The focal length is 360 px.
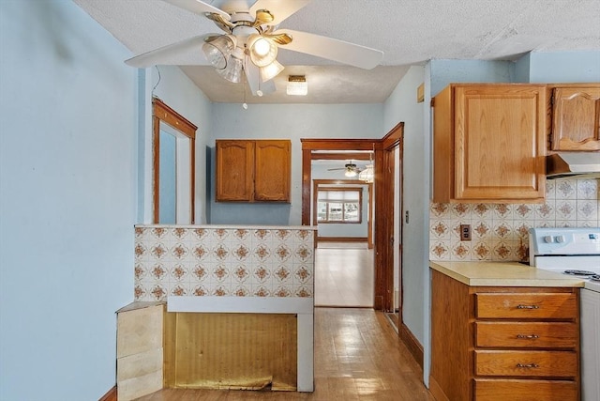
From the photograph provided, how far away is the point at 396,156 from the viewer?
4.51 m

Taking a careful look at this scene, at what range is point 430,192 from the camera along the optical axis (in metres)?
2.68

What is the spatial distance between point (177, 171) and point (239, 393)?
2.27 metres

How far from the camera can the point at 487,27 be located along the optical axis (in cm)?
219

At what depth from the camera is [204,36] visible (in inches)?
59.4

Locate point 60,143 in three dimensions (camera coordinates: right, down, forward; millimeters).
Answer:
(-1218, -291, 1850)

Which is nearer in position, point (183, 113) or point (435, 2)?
point (435, 2)

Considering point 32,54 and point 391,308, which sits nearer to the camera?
point 32,54

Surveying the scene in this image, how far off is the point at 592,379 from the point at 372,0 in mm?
2313

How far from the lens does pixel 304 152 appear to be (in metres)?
4.62

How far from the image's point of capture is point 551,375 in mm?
2014

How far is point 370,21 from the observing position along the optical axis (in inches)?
83.4

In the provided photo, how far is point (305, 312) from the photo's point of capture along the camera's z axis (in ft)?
8.62

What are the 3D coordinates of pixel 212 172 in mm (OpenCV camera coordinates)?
(-1105, -354, 4586)

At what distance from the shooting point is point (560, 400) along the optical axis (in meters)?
2.01

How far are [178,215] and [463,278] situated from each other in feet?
9.22

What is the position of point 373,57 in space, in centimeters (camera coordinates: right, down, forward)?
(32, -63, 161)

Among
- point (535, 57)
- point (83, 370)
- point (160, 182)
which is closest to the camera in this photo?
point (83, 370)

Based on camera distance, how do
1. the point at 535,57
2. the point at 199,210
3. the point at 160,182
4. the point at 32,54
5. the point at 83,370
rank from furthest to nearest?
1. the point at 199,210
2. the point at 160,182
3. the point at 535,57
4. the point at 83,370
5. the point at 32,54

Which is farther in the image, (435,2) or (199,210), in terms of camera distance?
(199,210)

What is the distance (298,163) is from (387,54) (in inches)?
86.4

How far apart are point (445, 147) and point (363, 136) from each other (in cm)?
225

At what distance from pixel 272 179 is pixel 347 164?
5.65 m
